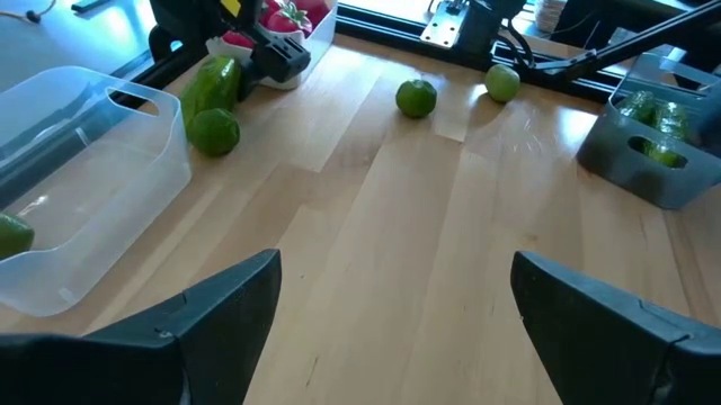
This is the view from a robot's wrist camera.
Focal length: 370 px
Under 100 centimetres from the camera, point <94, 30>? No.
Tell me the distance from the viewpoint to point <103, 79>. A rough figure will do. Roughly 35 centimetres.
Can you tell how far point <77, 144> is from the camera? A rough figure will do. Roughly 37 centimetres.
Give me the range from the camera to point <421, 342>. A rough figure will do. Roughly 29 centimetres.
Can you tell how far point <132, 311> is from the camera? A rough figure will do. Roughly 28 centimetres.
